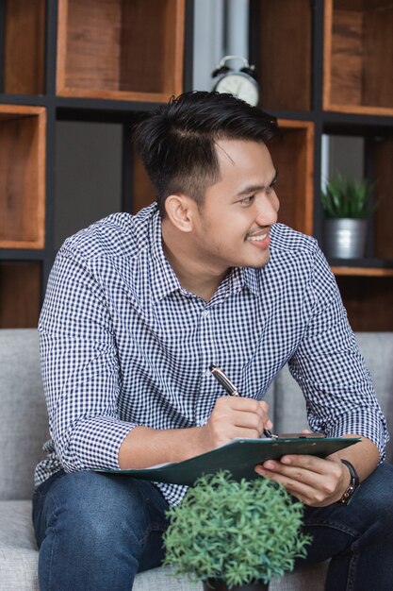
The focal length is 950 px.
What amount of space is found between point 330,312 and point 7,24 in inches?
58.3

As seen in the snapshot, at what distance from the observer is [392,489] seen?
1.64 meters

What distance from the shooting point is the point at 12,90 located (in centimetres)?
271

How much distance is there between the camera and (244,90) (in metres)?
2.72

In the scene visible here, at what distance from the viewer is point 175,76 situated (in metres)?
2.54

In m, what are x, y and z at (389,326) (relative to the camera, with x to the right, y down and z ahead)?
(0.59, 0.09, 2.89)

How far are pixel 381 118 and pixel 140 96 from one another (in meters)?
0.70

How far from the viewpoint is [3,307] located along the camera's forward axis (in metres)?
2.82

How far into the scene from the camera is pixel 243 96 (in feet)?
8.92

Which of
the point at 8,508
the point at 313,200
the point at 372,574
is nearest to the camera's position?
the point at 372,574

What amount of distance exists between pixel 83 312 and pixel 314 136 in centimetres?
125

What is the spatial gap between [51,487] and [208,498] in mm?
684

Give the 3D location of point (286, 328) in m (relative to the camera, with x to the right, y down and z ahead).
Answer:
(0.17, 0.06, 1.79)

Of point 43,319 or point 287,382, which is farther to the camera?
point 287,382

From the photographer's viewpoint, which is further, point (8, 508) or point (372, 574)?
point (8, 508)

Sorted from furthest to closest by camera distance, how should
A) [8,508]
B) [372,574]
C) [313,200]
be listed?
1. [313,200]
2. [8,508]
3. [372,574]

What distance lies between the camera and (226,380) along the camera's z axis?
4.34 feet

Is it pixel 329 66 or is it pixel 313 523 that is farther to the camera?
pixel 329 66

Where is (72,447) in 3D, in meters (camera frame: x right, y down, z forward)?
(-0.20, 0.24, 1.51)

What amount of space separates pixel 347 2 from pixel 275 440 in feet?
6.98

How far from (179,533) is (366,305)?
205 centimetres

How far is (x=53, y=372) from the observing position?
1579mm

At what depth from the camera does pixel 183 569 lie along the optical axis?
1.00m
